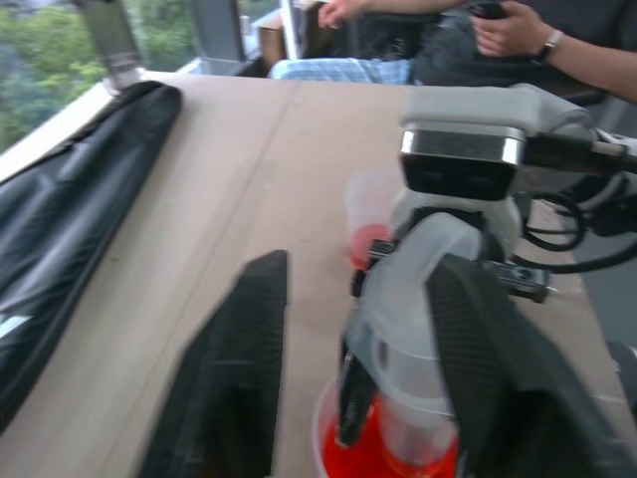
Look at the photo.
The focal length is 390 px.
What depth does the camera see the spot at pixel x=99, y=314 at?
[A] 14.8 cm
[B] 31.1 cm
B
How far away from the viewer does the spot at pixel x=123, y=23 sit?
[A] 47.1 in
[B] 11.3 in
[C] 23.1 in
C
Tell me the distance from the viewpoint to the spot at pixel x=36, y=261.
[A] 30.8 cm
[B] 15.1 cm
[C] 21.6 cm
A
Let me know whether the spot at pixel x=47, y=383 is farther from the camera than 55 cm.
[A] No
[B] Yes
A
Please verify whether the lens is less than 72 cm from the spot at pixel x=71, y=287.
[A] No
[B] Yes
B
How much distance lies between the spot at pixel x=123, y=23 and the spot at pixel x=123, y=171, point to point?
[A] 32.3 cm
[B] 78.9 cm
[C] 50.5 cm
A
